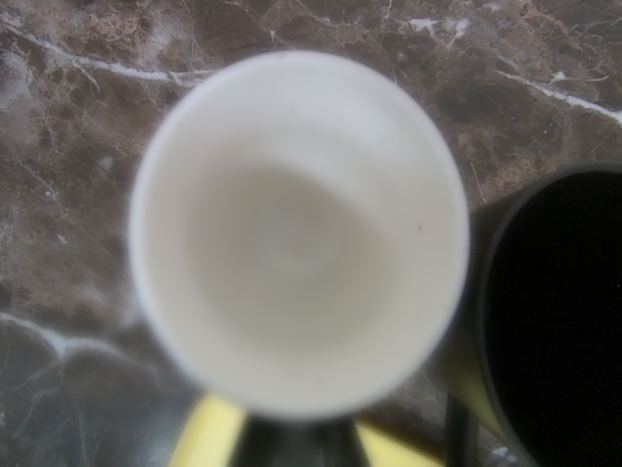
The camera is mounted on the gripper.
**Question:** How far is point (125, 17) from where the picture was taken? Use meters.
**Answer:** Approximately 0.181 m.

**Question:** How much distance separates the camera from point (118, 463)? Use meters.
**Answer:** Approximately 0.153 m.

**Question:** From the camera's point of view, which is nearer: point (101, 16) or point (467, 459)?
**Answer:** Point (467, 459).

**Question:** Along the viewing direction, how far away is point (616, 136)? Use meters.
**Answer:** Approximately 0.207 m.

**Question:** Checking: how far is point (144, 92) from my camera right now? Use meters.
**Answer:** Approximately 0.177 m.

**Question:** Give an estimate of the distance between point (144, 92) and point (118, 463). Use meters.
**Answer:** Approximately 0.207 m.

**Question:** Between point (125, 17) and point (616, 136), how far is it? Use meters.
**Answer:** Approximately 0.349 m.

